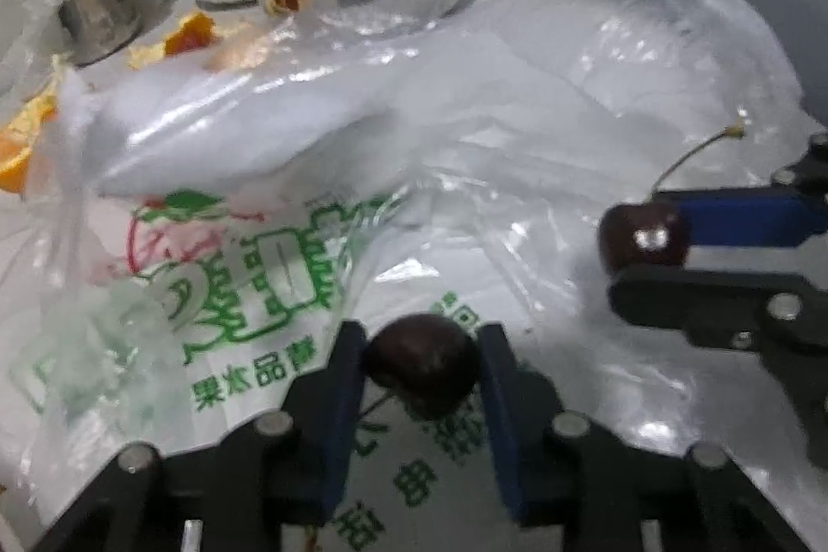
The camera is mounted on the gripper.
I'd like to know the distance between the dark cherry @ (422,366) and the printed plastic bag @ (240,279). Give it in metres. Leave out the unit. 0.094
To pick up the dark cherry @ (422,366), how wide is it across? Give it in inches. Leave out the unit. 1.1
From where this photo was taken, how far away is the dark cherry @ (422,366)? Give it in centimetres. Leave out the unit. 10.6
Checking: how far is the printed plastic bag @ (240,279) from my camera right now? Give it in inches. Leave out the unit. 6.6
